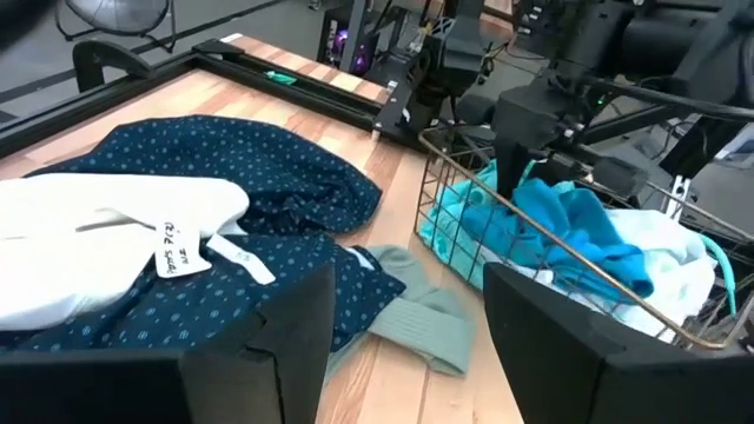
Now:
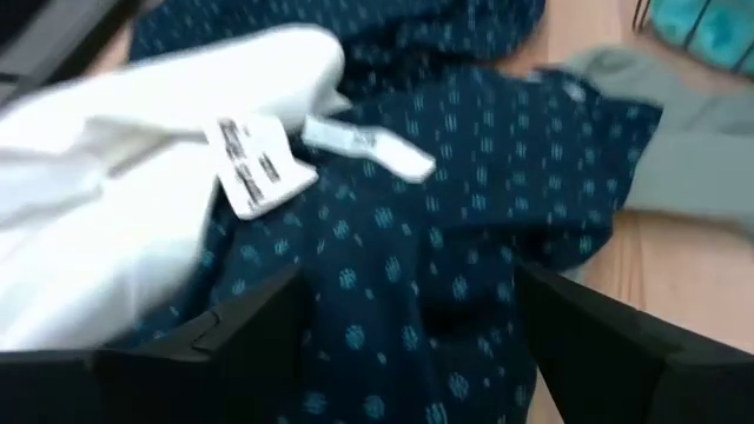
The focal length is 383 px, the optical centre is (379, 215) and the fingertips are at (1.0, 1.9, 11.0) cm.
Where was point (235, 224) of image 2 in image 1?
[155, 278]
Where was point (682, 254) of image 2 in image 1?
[395, 367]
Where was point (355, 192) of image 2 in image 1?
[230, 279]
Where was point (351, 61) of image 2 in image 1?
[252, 206]
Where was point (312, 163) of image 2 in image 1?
[208, 260]
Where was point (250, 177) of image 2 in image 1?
[171, 256]
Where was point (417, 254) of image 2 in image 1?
[248, 308]
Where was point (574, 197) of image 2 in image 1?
[338, 314]
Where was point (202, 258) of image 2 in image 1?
[131, 292]
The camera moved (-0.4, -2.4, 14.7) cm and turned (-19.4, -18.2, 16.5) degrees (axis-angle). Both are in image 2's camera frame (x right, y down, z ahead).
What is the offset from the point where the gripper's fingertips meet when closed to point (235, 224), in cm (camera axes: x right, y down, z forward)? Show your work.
In image 1: (155, 278)
Lens distortion: small
Without the rotation = (155, 278) rotated by (19.4, 18.2, -16.5) degrees = (304, 185)
Disparity in x = 304 - 235 = 69 px
Pixels from centre = 304 - 379 = -75 px
Depth = (focal length * move right - pixels from centre * move ahead) / disparity = (383 * (-0.4) - (-75) * 14.7) / 69 = (-153.2 - (-1102.5)) / 69 = 949.3 / 69 = 13.8 cm
Right of the camera = (x - centre x) * depth / focal length = (235 - 379) * 13.8 / 383 = -5.2 cm
Down from the camera = (y - centre y) * depth / focal length = (224 - 215) * 13.8 / 383 = 0.3 cm
From the fingertips = (right, down, depth) - fingertips = (-5.2, 0.3, 13.8) - (1.0, 1.9, 11.0) = (-6.2, -1.6, 2.8) cm
Would the fingertips close on that exact spot? no
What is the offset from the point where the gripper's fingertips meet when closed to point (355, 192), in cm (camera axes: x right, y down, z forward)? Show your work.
In image 1: (230, 279)
Lens distortion: small, but the parallax is too slight for a reliable depth
Estimated depth ~ 12.8 cm
Right of the camera = (x - centre x) * depth / focal length = (355 - 379) * 12.8 / 383 = -0.8 cm
Down from the camera = (y - centre y) * depth / focal length = (192 - 215) * 12.8 / 383 = -0.8 cm
From the fingertips = (right, down, depth) - fingertips = (-0.8, -0.8, 12.8) - (1.0, 1.9, 11.0) = (-1.8, -2.7, 1.8) cm
Would the fingertips close on that exact spot? no
